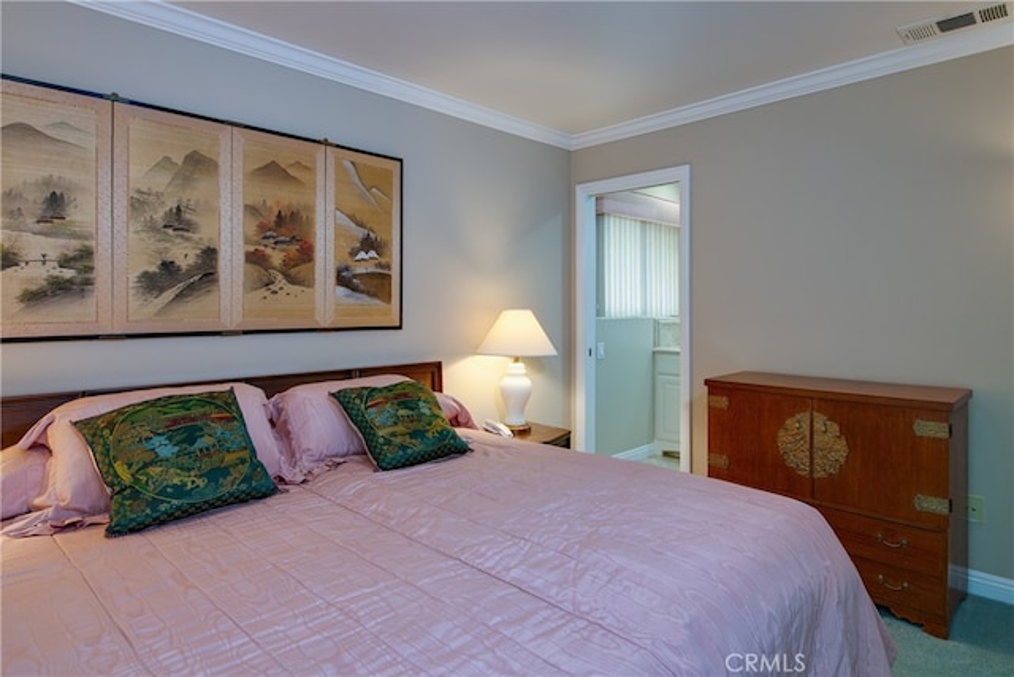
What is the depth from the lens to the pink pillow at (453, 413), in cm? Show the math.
Edges: (434, 392), (477, 427)
Physical span parallel to the image plane ≈ 28.3 cm
Span in pixels = sqrt((477 - 434)^2 + (427 - 392)^2) = 55 px
Focal length ≈ 580 px
Distance from the camera = focal length * physical span / span in pixels = 580 * 28.3 / 55 = 298.4 cm
